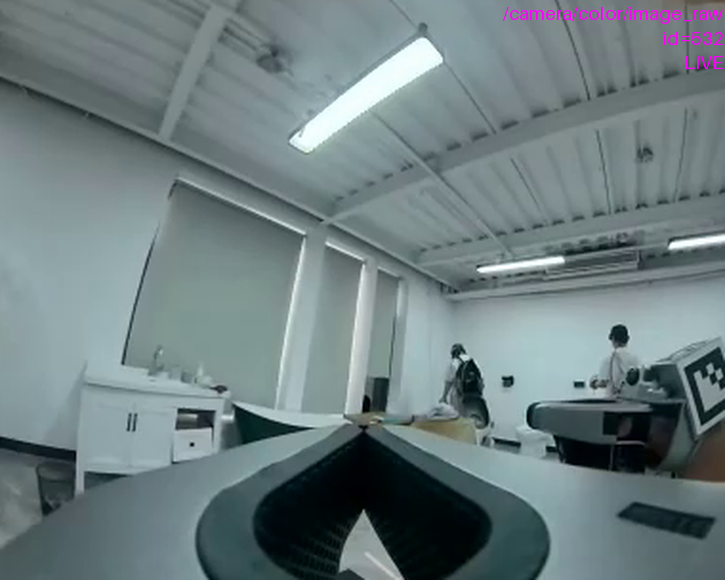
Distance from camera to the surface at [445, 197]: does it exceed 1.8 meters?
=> yes
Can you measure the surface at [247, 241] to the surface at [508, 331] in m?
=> 4.26
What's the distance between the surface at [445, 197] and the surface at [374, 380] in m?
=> 2.70
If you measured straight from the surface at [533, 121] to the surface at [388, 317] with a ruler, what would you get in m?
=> 3.25
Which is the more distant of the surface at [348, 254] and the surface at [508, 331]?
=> surface at [508, 331]
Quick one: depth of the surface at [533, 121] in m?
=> 1.75
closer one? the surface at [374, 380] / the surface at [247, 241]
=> surface at [247, 241]
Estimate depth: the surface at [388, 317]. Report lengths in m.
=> 4.39
